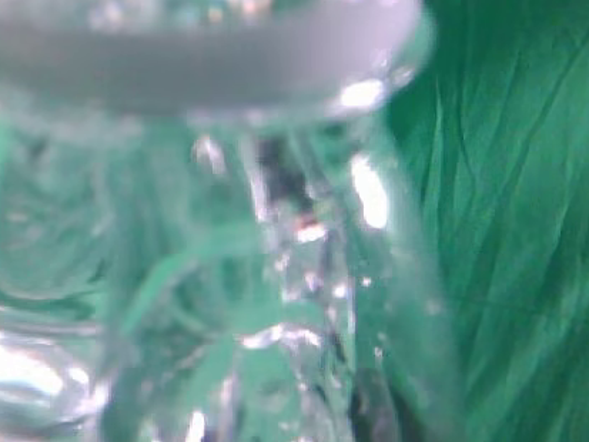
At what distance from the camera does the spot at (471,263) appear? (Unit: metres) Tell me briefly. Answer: Around 0.399 m.
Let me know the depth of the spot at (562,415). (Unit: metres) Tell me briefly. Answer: Estimated at 0.377 m.
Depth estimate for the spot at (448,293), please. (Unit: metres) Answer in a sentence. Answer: The spot at (448,293) sits about 0.400 m away.
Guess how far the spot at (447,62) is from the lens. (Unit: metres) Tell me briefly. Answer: Around 0.418 m.
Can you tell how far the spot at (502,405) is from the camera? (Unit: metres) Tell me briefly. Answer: Looks like 0.385 m.
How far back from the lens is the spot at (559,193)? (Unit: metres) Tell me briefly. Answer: Roughly 0.393 m.
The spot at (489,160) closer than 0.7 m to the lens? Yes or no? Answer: yes
